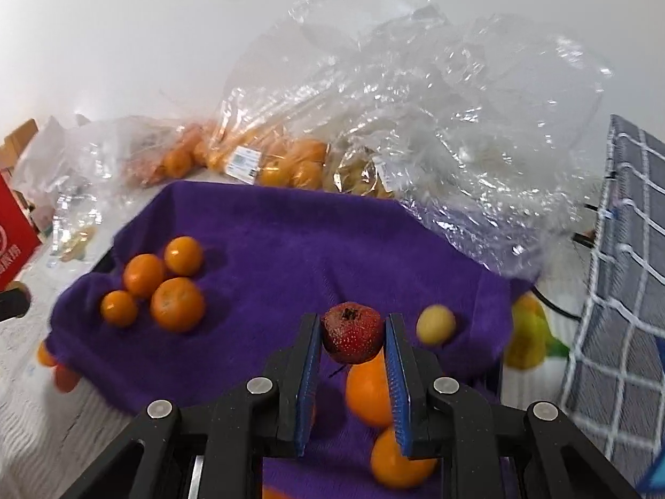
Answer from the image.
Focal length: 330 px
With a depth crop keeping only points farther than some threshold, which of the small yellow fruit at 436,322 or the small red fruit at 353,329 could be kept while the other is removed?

The small yellow fruit.

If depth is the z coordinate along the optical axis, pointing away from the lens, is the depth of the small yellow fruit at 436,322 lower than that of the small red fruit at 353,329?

No.

